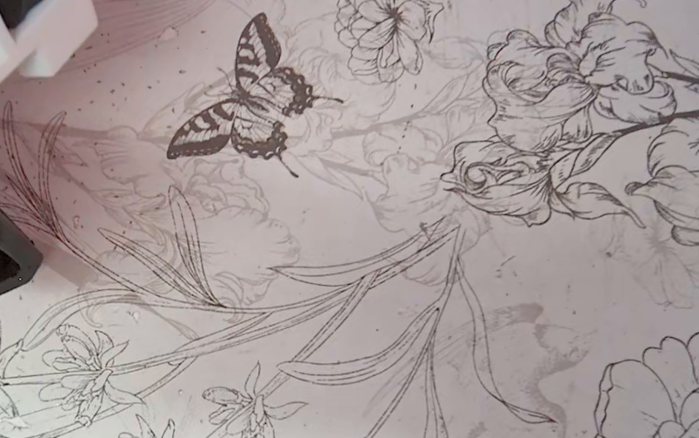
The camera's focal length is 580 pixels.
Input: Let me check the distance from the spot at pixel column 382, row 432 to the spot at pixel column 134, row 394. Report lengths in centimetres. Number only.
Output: 11.4
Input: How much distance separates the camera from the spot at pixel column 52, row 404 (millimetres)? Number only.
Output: 240
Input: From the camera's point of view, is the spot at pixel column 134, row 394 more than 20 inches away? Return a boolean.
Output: False
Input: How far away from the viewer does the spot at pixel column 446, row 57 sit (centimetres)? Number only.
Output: 34.6
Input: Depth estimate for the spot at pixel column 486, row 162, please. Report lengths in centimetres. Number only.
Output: 32.9
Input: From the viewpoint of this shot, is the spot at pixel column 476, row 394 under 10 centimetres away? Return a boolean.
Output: False
